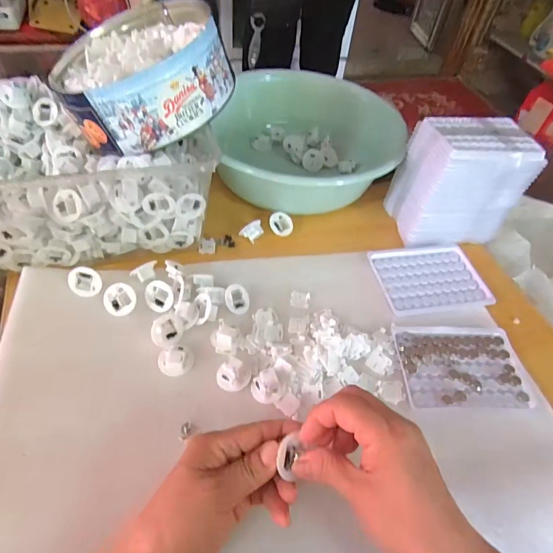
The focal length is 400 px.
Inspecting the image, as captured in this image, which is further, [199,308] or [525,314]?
[525,314]

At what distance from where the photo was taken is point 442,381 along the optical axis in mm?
397

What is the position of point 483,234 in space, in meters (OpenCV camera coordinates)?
(0.285, -0.057, 0.545)

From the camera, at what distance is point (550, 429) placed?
1.219ft

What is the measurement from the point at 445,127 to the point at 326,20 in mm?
1271

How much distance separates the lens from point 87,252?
17.93 inches

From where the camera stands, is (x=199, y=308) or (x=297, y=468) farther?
(x=199, y=308)

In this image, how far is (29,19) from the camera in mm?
1534

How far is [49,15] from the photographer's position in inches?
61.58

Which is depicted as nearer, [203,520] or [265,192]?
[203,520]

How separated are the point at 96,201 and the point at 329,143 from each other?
15.80 inches

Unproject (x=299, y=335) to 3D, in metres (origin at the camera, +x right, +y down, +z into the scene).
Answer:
(0.024, 0.062, 0.412)

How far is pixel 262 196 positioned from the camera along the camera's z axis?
52.8cm

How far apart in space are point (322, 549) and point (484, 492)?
5.93 inches

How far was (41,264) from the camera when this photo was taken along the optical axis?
0.44m

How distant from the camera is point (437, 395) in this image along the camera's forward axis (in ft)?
1.27

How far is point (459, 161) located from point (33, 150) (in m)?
0.49

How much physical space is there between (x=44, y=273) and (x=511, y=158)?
1.738 feet

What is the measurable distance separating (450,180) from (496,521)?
34.2cm

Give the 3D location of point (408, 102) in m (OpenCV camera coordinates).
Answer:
(0.822, -1.084, 2.468)

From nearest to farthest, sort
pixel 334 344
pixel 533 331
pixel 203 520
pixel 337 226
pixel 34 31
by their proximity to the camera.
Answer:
pixel 203 520 → pixel 334 344 → pixel 533 331 → pixel 337 226 → pixel 34 31

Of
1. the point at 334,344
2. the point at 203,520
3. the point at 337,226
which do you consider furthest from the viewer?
the point at 337,226

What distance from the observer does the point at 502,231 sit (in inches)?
24.59
